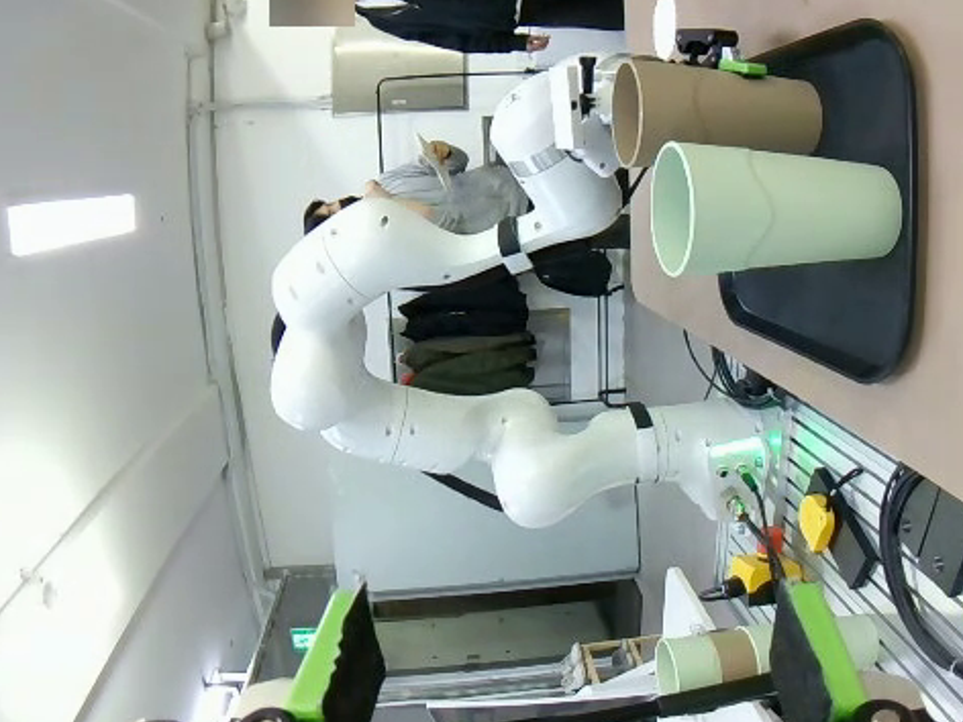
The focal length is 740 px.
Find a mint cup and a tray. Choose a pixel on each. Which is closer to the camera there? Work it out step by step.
Mint cup: at (731, 209), depth ≈ 42.6 cm
Tray: at (845, 313), depth ≈ 54.9 cm
Comparison: 42.6 < 54.9
Closer: mint cup
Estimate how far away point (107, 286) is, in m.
3.05
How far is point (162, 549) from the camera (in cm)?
339.9
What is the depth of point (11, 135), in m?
2.17
